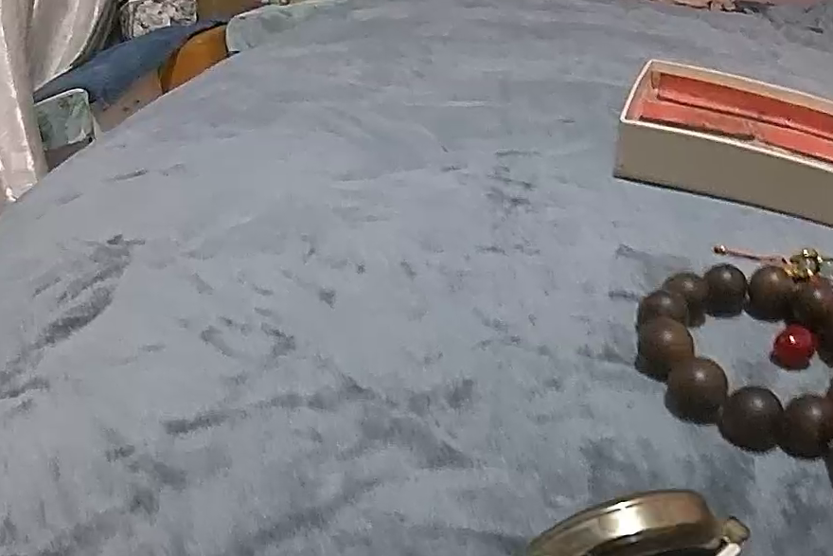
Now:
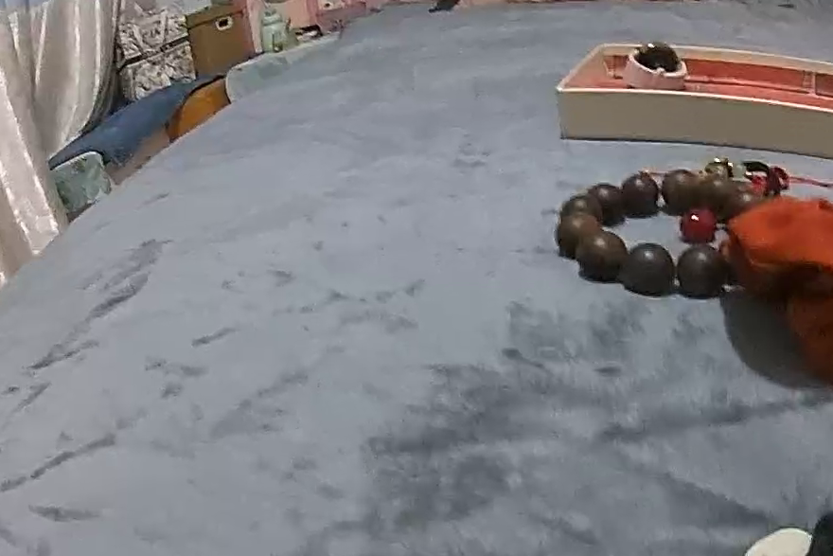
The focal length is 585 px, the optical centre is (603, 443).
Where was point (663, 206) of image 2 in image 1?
[746, 305]
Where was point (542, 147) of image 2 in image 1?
[592, 186]
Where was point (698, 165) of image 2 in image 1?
[777, 248]
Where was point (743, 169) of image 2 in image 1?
[832, 267]
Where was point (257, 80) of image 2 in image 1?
[260, 33]
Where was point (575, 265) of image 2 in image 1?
[660, 389]
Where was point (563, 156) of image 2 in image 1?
[618, 204]
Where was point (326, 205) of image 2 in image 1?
[334, 228]
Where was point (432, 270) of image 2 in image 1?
[479, 368]
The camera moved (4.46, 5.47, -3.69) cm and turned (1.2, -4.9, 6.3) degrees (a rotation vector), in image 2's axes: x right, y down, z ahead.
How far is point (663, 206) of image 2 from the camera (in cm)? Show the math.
In image 1: (746, 305)
Lens distortion: too large to triangulate
Estimated depth ≈ 27.0 cm
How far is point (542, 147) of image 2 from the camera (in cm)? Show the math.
In image 1: (592, 186)
Lens distortion: too large to triangulate
Estimated depth ≈ 33.6 cm
